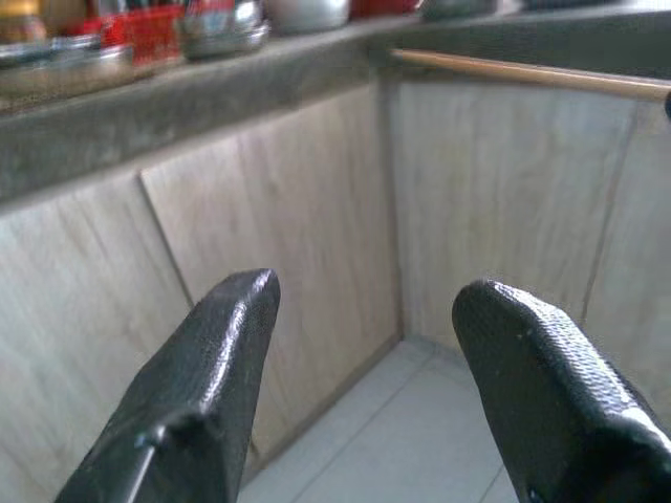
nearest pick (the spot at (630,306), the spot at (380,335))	The spot at (630,306).
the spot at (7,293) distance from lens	0.497 m.
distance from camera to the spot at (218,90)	0.597 m.
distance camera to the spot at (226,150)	0.633 m.
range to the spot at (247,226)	0.702 m.
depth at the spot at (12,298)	0.501 m.
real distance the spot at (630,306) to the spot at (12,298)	0.893 m.
